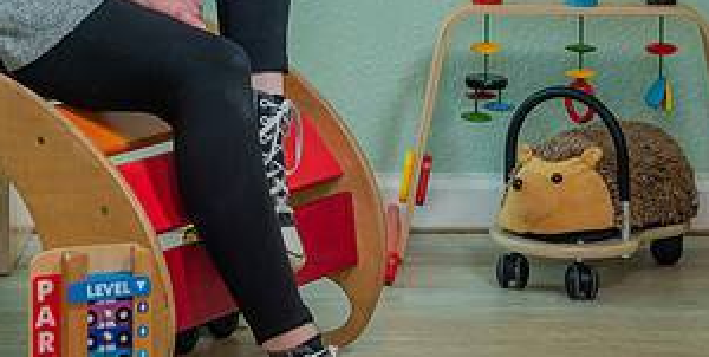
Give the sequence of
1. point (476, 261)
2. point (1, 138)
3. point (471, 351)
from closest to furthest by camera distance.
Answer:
point (1, 138), point (471, 351), point (476, 261)

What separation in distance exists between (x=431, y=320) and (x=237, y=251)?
25.9 inches

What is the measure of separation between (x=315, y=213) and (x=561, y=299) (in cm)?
54

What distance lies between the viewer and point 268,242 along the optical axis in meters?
2.01

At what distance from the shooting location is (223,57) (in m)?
2.02

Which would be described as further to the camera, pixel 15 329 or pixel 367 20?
pixel 367 20

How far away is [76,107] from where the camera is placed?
7.05ft

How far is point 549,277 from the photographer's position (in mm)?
2905

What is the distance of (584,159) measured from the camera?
2.80m

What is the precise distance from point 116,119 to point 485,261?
0.95 m

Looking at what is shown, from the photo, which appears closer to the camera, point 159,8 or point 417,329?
point 159,8

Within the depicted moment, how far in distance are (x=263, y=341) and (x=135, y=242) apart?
17cm

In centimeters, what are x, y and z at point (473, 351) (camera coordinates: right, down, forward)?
(15, 21, 246)

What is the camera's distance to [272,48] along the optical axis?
84.7 inches

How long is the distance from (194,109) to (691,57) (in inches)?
53.7

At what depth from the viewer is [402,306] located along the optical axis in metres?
2.70

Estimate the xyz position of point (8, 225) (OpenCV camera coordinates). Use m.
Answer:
(-0.51, 0.07, 2.87)

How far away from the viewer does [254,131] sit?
2.01 metres

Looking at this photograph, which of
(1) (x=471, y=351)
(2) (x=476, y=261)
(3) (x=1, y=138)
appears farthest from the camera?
(2) (x=476, y=261)

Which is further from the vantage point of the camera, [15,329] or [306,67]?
[306,67]

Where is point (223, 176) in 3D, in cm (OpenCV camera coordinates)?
(-13, 0, 200)

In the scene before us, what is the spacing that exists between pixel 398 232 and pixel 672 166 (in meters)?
0.41

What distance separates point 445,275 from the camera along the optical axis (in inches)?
114
